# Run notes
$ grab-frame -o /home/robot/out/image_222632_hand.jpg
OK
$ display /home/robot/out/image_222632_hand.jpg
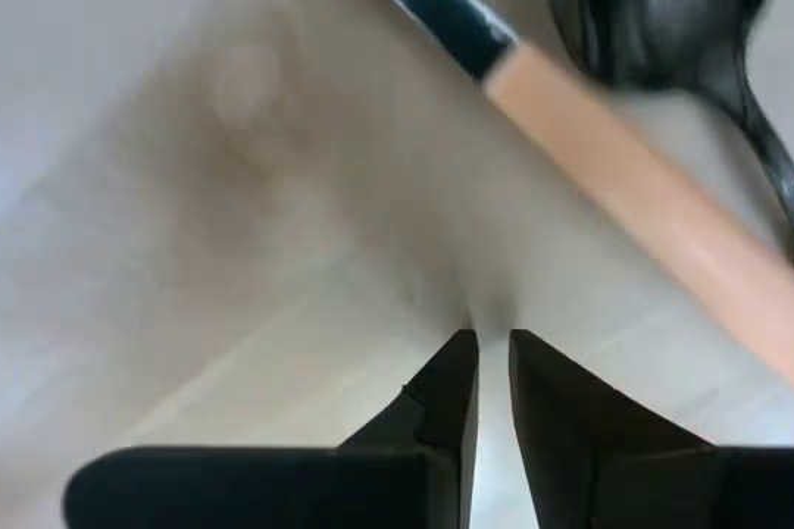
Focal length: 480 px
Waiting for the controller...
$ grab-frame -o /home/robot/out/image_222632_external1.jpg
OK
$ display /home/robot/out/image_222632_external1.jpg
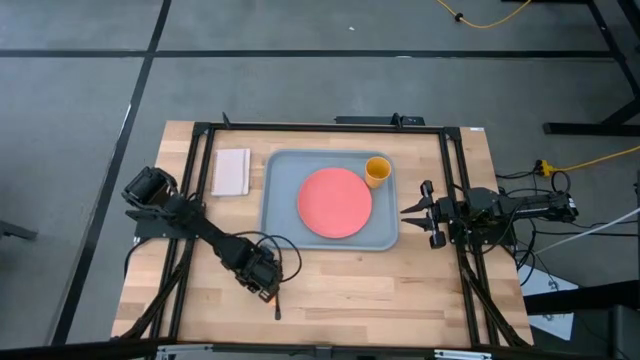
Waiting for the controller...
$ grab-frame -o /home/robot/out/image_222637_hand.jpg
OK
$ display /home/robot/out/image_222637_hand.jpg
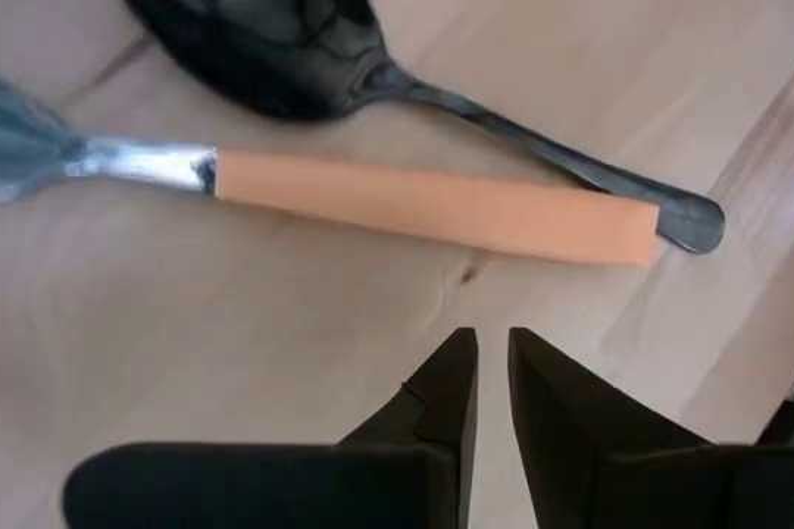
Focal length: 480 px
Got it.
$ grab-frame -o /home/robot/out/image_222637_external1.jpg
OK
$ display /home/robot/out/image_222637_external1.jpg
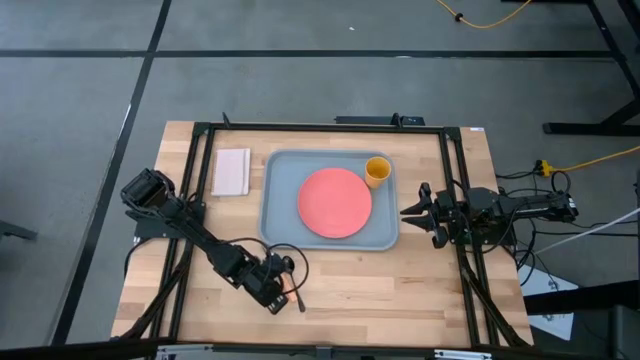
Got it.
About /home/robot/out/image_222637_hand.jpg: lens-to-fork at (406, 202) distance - 10.6 centimeters
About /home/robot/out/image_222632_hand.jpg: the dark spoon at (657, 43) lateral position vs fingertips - 2.7 centimeters right
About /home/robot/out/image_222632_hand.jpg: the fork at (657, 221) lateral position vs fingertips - 3.1 centimeters right
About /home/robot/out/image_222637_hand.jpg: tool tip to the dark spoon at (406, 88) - 6.4 centimeters
